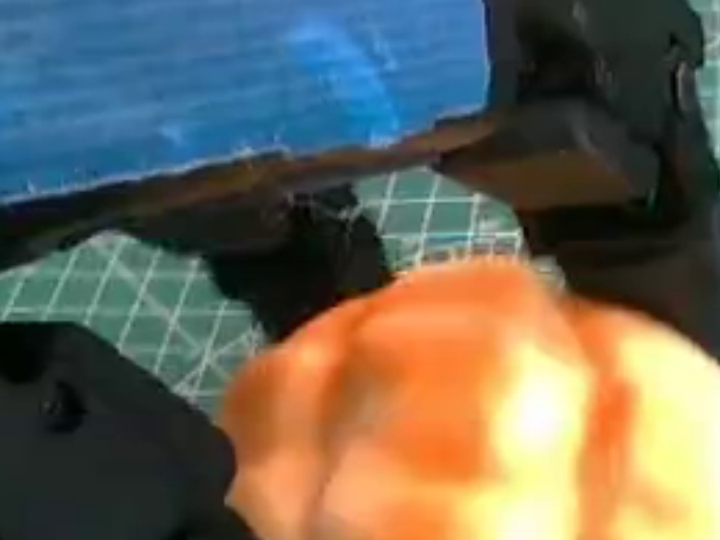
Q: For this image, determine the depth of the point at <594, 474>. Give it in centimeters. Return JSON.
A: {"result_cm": 11.7}
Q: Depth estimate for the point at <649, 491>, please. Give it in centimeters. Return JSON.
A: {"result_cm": 11.6}
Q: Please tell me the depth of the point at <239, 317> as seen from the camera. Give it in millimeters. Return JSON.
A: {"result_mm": 218}
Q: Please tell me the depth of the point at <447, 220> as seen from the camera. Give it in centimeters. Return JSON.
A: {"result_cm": 22.1}
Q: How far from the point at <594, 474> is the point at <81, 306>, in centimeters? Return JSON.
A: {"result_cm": 14.0}
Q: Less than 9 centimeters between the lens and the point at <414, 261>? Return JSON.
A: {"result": false}
